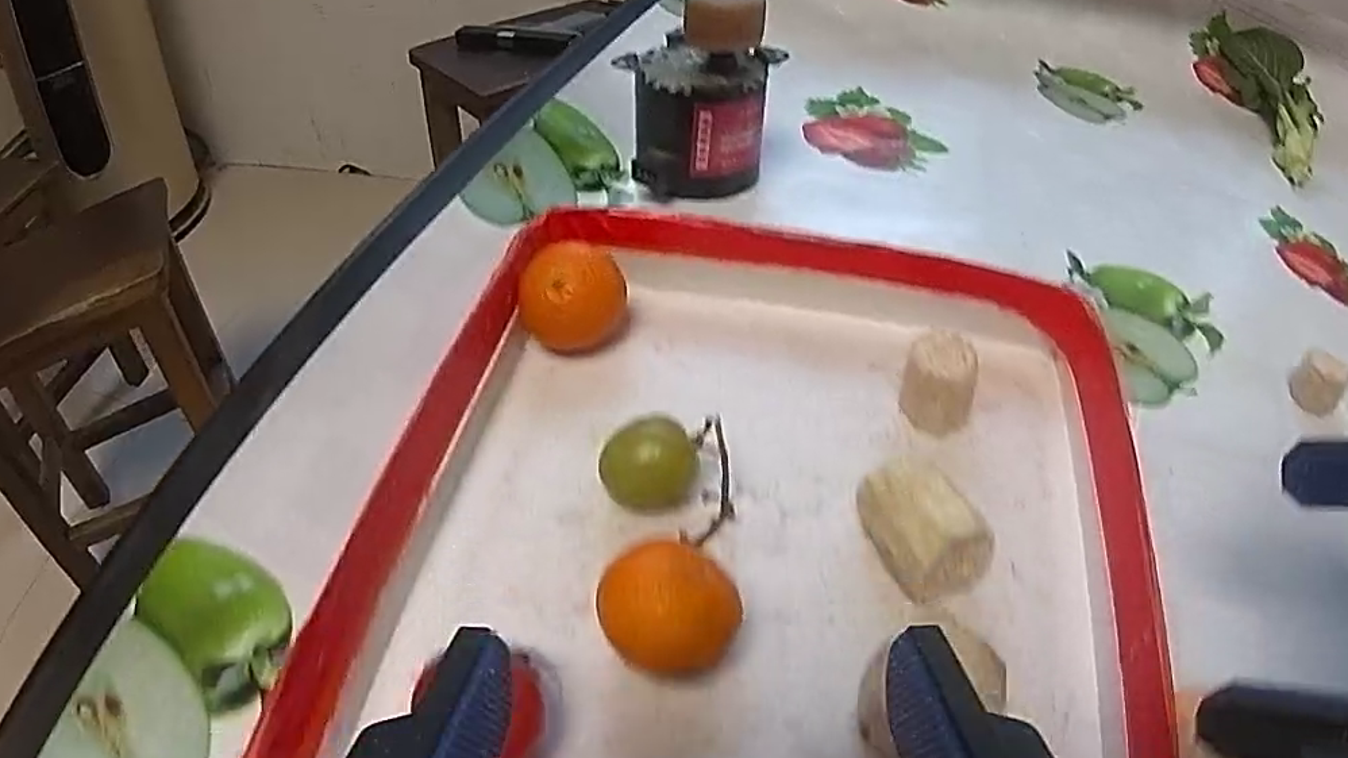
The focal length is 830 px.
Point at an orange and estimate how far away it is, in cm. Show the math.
Location: (574, 296)
Edge pixels: (574, 239), (574, 356)
Span in the image = 356 - 239 = 117 px
Real span: about 4.0 cm
Depth = focal length * real span / span in the image = 830 * 4.0 / 117 = 28.4 cm
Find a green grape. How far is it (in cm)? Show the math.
Location: (649, 461)
Edge pixels: (599, 463), (703, 463)
Span in the image = 703 - 599 = 104 px
Real span: about 2.9 cm
Depth = focal length * real span / span in the image = 830 * 2.9 / 104 = 23.1 cm
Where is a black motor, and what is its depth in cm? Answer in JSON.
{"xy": [703, 114], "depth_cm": 32.9}
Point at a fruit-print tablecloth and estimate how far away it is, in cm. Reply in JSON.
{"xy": [1011, 181], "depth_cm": 38.7}
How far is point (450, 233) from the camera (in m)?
0.303
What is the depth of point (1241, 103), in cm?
50.8
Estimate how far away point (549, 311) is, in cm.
27.1
